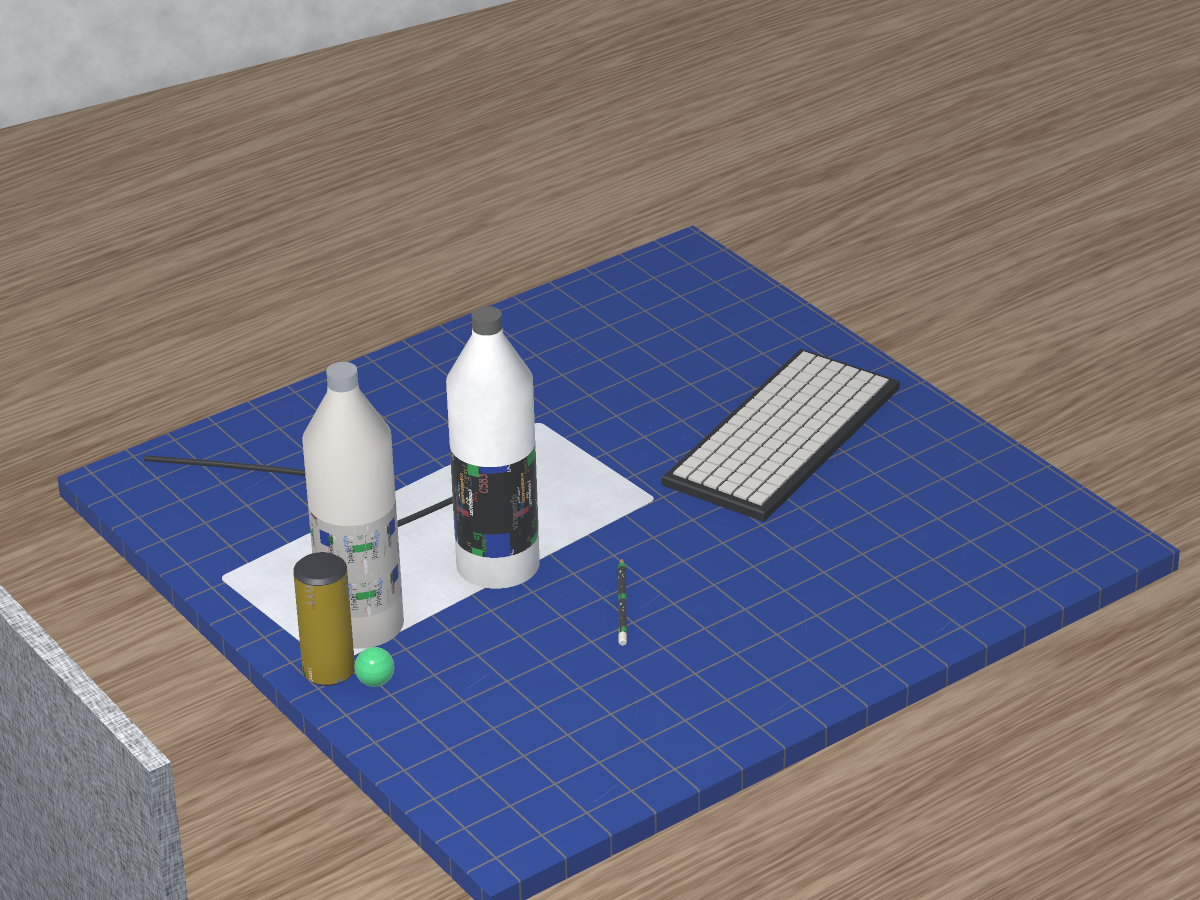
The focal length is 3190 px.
Q1. How much distance lies between the surface at (888, 340) and the surface at (295, 745), point to point, in metres?
A1. 1.28 meters.

Q2. From this vantage point, how far off is the bottle located at (356, 503), in metres?
A2. 3.15 meters.

Q3. Report the depth value at the pen located at (622, 603). Measure in metres.
A3. 3.29 meters.

Q4. The bottle located at (356, 503) and the keyboard located at (781, 434): distance, in metres?
A4. 0.58 meters.

Q5. Which of these two is further from the camera: the surface at (295, 745), the surface at (838, 396)?
A5. The surface at (295, 745).

Q6. I'd like the distance from the camera to the surface at (888, 340). Measure in metres.
A6. 4.97 meters.

Q7. Calculate the distance from the surface at (838, 396) to the pen located at (622, 603). Measure in metres.
A7. 0.44 meters.

